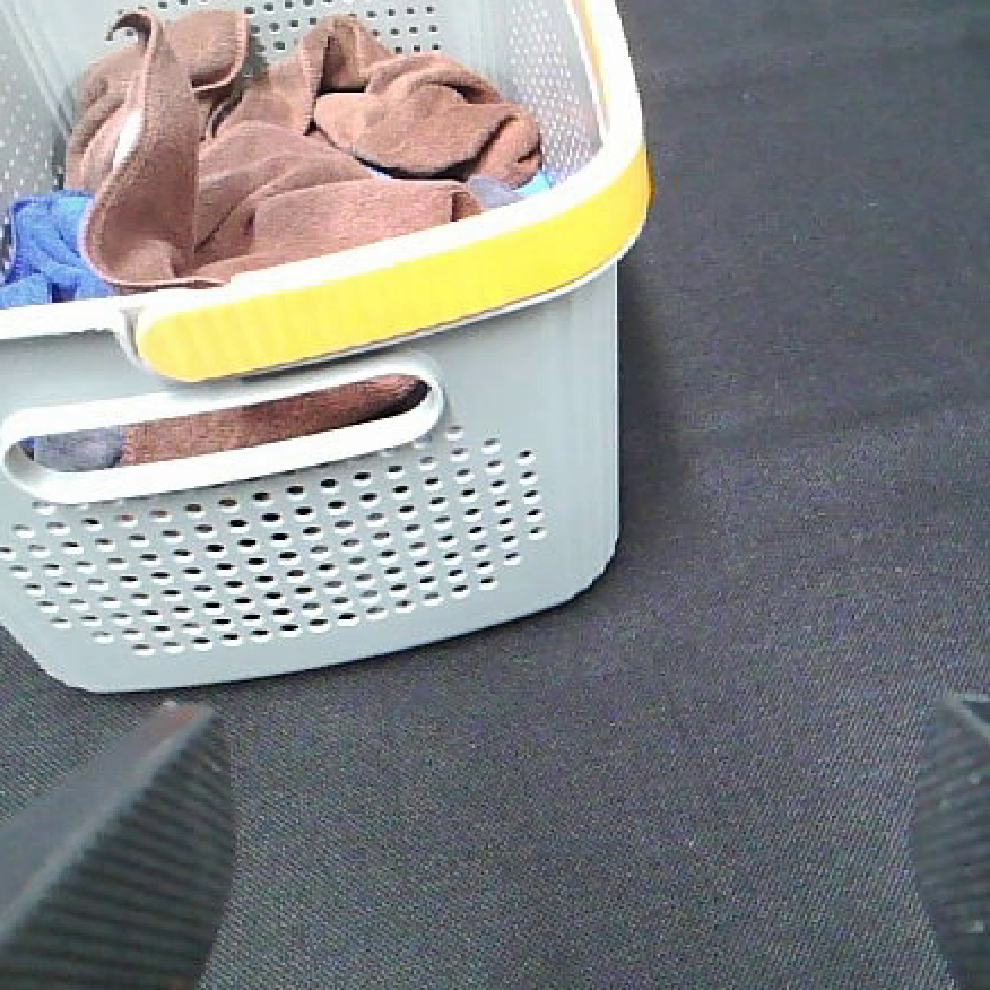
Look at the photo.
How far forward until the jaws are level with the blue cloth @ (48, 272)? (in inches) 15.1 inches
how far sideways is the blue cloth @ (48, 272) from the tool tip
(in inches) 8.5 inches left
